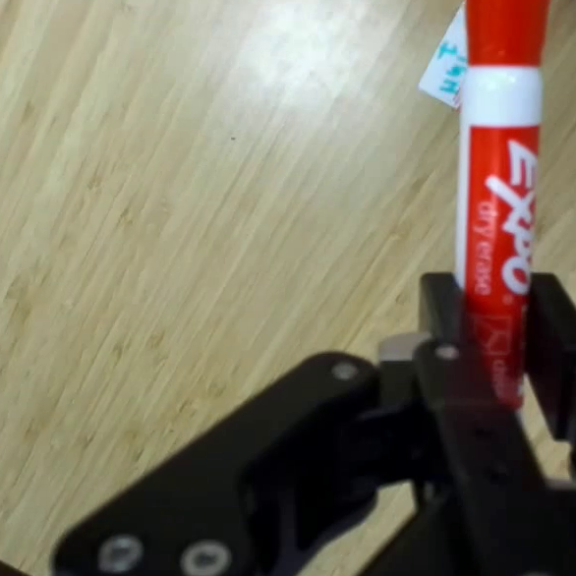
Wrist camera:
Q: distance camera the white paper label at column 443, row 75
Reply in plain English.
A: Maybe 366 mm.
